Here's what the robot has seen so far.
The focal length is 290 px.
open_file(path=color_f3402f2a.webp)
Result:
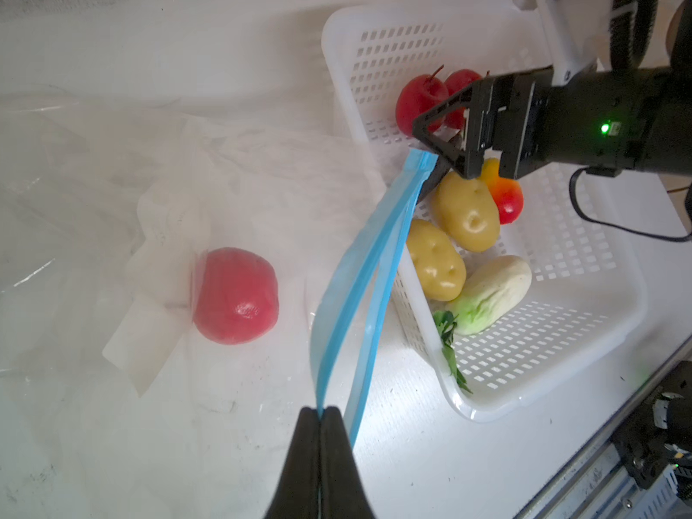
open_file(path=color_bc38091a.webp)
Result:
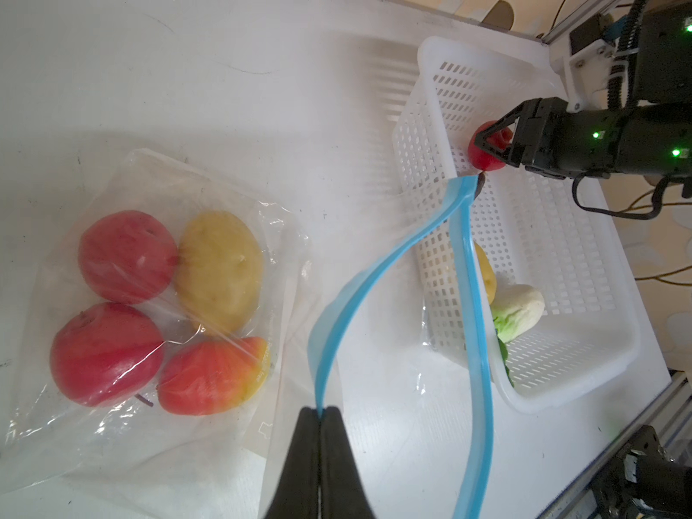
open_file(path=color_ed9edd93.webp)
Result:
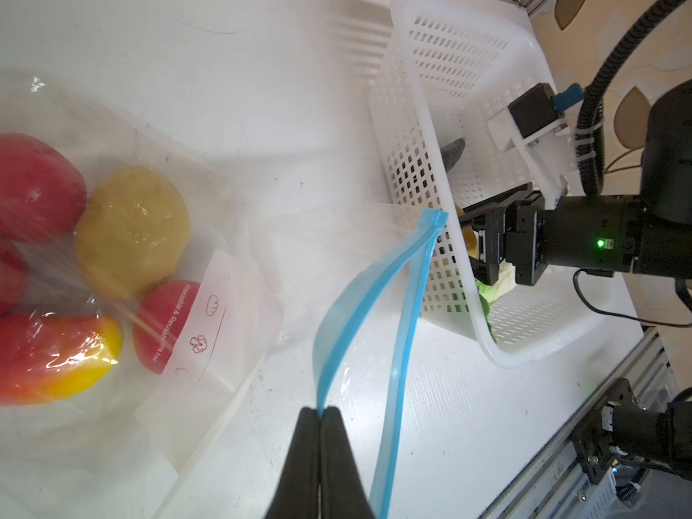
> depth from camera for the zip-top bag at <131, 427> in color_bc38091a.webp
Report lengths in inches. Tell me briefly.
About 8.0 inches.
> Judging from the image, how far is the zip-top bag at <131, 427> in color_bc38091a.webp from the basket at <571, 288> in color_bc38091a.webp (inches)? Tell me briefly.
Somewhere around 20.2 inches.
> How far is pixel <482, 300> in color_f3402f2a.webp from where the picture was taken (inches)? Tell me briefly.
12.3 inches, roughly.
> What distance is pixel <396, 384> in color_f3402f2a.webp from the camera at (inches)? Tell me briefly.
Around 12.8 inches.
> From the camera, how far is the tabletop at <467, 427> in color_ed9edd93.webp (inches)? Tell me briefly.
It's about 14.0 inches away.
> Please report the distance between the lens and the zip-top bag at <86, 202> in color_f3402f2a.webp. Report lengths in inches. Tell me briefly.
It's about 9.9 inches away.
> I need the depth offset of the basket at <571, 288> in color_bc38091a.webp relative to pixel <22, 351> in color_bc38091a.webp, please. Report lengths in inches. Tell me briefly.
The basket at <571, 288> in color_bc38091a.webp is 9.2 inches farther back.
